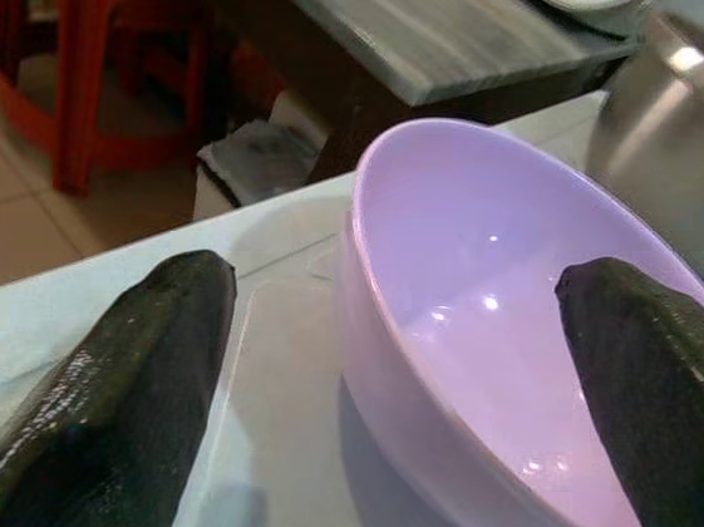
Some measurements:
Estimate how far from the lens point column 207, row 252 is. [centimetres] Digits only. 9.3
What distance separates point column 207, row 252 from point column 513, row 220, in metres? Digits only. 0.138
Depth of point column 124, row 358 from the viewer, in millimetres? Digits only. 65
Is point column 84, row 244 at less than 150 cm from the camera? yes
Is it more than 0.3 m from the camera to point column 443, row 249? no
